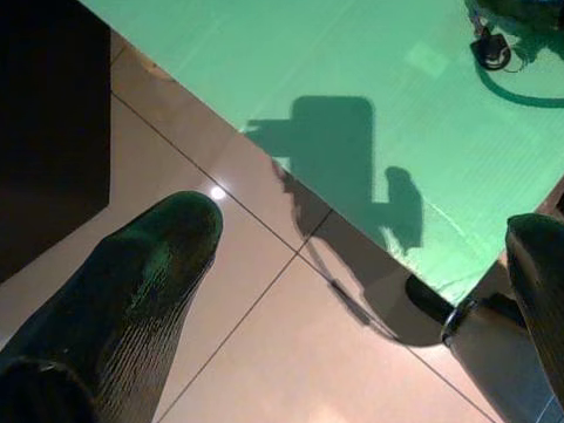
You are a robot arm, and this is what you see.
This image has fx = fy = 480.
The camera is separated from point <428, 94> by 265 mm.
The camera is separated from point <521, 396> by 309 mm.
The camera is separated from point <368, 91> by 272 mm.
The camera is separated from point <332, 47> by 279 mm.
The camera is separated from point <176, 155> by 875 mm.
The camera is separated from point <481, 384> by 373 mm.
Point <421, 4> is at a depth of 270 mm.
